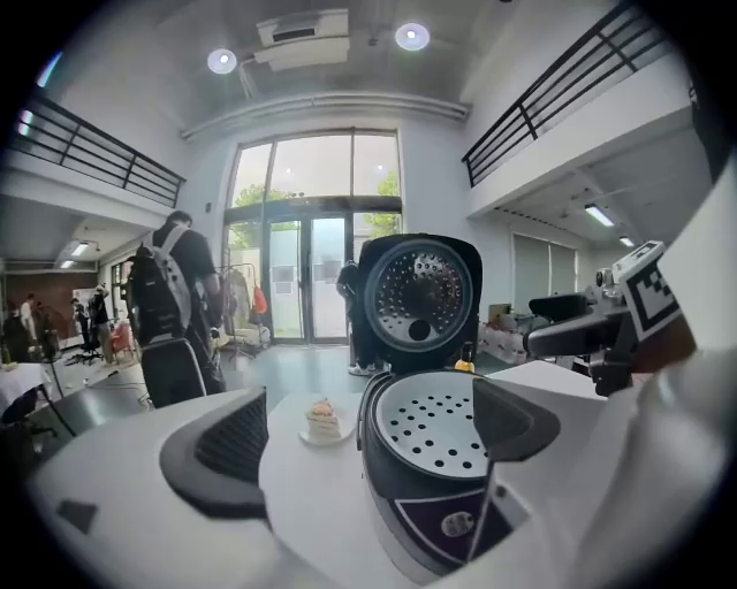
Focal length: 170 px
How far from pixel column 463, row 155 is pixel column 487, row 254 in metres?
2.09
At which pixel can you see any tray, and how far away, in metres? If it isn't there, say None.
column 443, row 421, 0.24 m
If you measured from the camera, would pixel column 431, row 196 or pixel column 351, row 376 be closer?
pixel column 351, row 376
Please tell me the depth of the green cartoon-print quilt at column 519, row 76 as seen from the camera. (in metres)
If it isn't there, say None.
None
